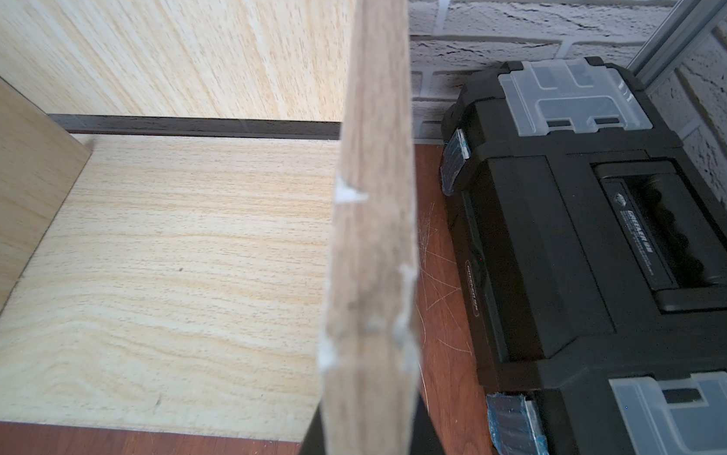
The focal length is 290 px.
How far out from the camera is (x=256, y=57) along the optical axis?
12.4 cm

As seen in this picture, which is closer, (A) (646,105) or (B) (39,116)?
(B) (39,116)

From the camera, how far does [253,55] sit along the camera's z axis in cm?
12.3

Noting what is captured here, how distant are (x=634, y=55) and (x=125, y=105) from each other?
1.830 feet

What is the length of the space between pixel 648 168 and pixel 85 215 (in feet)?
1.420

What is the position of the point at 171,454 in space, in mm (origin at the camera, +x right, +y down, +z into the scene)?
(-206, 227, 327)

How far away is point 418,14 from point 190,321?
1.227 ft

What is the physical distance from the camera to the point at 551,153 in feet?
0.888

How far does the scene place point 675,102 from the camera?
34.5cm

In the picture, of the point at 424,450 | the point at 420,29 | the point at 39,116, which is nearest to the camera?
the point at 424,450

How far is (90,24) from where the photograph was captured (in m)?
0.116

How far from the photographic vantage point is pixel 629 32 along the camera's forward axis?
1.149ft

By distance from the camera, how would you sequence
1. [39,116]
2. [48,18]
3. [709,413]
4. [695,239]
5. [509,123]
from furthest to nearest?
1. [509,123]
2. [695,239]
3. [709,413]
4. [39,116]
5. [48,18]

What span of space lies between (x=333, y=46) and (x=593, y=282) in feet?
0.777

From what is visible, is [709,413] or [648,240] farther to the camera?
[648,240]

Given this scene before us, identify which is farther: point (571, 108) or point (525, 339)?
point (571, 108)

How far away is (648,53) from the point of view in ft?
1.199

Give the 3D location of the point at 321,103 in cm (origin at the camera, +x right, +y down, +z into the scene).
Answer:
(-2.3, -6.5, 16.4)

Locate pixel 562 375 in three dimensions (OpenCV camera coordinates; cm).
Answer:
(13.6, 9.4, 19.6)

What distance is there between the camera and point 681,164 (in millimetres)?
254

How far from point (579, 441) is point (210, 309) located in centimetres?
23.4

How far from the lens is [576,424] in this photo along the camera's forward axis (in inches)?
7.31

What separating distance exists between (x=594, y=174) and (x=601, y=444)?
0.201m
